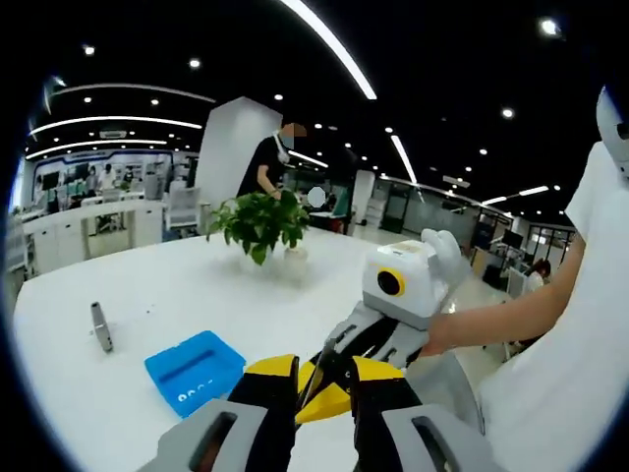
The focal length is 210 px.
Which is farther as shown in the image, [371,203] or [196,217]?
[371,203]

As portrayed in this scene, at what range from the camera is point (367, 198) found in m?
5.51

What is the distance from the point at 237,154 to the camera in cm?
254.9

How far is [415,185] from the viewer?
16.811 feet

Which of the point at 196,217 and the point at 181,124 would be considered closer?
the point at 196,217

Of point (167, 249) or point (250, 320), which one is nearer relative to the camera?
point (250, 320)

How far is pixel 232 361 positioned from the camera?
0.33 m

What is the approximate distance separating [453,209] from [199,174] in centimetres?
604.1

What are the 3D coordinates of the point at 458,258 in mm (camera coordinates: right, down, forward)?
(108, 2, 144)

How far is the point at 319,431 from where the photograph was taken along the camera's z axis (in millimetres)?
251

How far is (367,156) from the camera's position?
5.30m

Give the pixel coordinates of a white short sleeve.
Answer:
(601, 237)

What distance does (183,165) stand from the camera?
14.546 ft

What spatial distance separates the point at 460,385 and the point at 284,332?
0.41 meters

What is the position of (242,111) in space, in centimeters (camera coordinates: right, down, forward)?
(-123.0, -212.1, 233.7)

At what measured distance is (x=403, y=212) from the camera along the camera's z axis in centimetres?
536.1

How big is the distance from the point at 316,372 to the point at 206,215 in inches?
119.03

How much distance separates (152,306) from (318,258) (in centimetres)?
81.6
